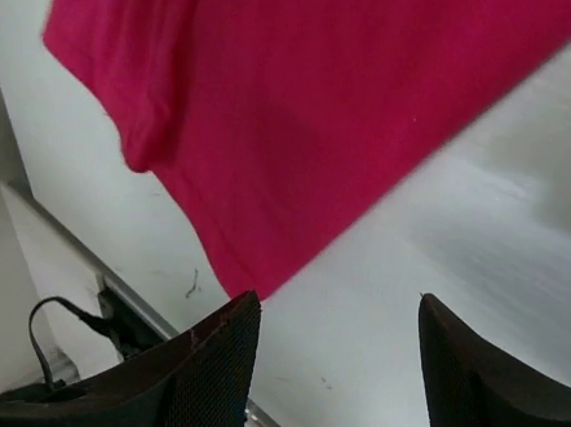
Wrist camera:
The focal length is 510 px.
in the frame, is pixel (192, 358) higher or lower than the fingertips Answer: lower
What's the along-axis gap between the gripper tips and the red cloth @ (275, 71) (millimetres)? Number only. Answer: 109
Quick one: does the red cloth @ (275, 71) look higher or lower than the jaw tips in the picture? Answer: higher
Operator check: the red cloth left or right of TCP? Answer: left
